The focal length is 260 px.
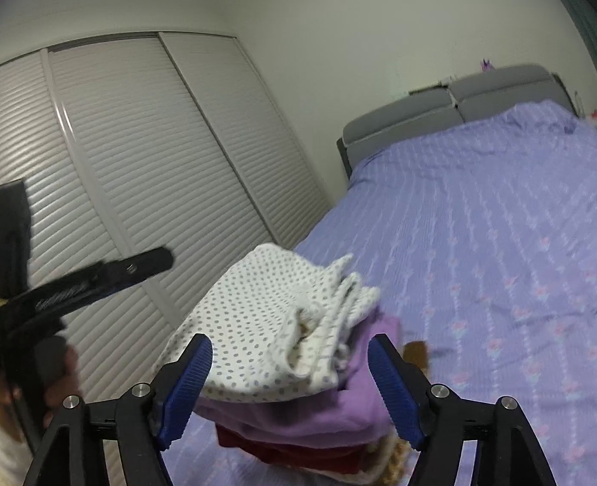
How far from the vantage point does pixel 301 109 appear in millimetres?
2027

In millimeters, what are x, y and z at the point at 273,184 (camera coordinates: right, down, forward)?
(-168, -404, 1801)

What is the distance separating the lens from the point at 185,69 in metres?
1.36

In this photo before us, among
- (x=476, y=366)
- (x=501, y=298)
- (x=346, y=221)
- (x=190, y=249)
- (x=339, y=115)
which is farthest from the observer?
(x=339, y=115)

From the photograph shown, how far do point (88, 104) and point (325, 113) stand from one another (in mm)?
1693

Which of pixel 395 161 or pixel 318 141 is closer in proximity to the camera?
pixel 395 161

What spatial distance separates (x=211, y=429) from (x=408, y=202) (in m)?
0.81

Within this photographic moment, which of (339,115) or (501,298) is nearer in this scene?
(501,298)

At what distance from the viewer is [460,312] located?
0.32 m

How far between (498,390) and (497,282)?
181 millimetres

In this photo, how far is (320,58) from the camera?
5.679ft

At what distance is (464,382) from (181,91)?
1794 millimetres

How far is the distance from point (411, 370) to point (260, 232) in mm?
1545

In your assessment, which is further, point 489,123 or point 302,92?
point 302,92

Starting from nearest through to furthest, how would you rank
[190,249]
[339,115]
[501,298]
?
1. [501,298]
2. [190,249]
3. [339,115]

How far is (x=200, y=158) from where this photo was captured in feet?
4.45

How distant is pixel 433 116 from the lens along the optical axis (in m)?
1.40

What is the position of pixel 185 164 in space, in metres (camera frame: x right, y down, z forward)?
(-0.592, -0.424, 1.268)

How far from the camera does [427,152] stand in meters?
1.19

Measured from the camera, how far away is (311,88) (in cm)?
189.8

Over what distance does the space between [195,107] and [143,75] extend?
408mm

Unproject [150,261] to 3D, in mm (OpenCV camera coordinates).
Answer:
(-106, 11, 169)

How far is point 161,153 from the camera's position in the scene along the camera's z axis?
1161mm
